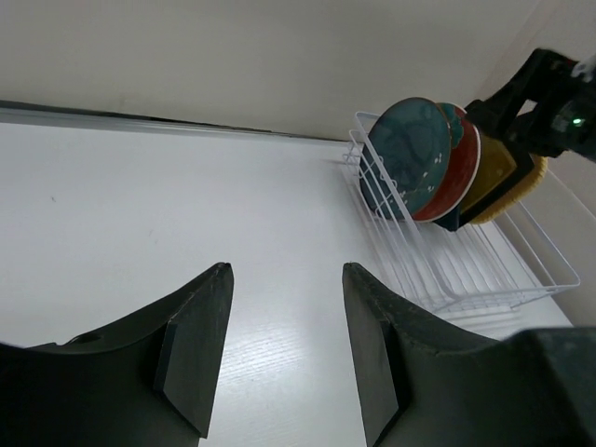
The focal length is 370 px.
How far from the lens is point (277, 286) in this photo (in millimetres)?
523

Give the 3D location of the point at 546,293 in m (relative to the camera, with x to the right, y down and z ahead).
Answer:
(0.464, 0.123, 0.682)

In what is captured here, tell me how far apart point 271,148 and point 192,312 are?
64.5 centimetres

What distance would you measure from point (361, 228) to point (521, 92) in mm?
339

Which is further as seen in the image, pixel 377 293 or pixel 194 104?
pixel 194 104

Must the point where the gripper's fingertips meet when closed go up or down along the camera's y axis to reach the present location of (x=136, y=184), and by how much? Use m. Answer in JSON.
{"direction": "up", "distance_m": 0.082}

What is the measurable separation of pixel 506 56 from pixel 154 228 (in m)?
0.847

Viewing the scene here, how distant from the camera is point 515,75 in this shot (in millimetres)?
394

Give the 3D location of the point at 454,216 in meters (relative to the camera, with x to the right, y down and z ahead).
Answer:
(0.280, -0.023, 0.659)

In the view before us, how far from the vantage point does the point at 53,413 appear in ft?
0.161

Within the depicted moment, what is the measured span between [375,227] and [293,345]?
0.977 feet

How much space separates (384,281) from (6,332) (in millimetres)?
499

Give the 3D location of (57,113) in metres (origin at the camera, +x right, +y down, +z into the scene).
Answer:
(-0.393, -0.187, 0.582)

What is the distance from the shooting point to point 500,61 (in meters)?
0.839

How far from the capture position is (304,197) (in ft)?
2.163

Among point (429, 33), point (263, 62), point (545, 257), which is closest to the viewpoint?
point (263, 62)

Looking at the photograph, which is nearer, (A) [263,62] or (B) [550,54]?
(B) [550,54]

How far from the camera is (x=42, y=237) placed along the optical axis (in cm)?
44.4

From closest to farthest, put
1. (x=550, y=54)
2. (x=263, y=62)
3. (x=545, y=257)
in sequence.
1. (x=550, y=54)
2. (x=263, y=62)
3. (x=545, y=257)

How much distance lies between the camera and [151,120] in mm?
648

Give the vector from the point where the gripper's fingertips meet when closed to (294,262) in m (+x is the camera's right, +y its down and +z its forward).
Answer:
(-0.004, 0.035, 0.411)

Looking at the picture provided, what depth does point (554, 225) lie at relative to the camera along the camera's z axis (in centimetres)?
77.7

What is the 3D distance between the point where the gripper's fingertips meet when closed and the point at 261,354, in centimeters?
33.7

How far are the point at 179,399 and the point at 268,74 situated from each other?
0.664m

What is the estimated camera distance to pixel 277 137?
0.747 metres

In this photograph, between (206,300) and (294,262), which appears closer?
(206,300)

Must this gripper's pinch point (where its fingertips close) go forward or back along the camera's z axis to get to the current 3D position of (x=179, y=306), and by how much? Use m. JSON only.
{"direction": "back", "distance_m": 0.054}
